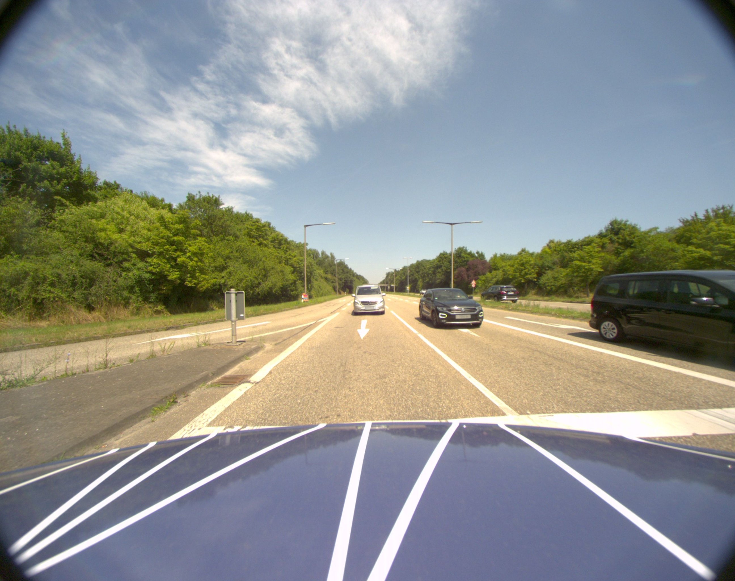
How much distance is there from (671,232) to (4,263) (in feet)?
185

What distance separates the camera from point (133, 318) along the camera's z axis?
15.9 meters

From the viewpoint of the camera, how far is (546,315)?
13.1 metres

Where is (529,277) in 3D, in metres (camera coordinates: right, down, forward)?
(23.73, -2.37, 38.11)

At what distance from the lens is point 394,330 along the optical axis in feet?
33.5

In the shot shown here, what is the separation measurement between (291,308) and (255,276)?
5.90m

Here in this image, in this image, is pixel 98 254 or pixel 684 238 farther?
pixel 684 238

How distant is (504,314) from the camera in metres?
15.0

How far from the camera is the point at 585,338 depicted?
797cm

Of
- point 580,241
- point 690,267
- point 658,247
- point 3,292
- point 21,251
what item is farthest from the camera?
point 580,241

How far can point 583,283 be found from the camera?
31.7m

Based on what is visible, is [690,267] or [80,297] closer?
[80,297]

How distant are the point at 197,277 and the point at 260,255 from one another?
7.74 m

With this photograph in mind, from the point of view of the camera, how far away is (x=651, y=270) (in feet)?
86.7

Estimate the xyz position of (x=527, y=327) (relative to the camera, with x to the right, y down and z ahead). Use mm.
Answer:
(6347, 1349, 10340)

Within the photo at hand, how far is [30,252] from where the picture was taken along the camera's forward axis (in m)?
13.8

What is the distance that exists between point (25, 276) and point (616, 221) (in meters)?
57.3

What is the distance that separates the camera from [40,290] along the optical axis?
12.3 metres

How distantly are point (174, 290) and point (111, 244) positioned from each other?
4301 millimetres

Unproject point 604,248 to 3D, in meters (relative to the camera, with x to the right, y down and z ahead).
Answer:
(30.95, -5.86, 33.83)

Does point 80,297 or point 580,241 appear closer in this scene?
point 80,297

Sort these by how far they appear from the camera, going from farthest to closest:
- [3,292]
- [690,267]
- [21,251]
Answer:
[690,267] > [21,251] > [3,292]

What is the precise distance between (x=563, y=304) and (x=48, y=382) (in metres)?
28.3
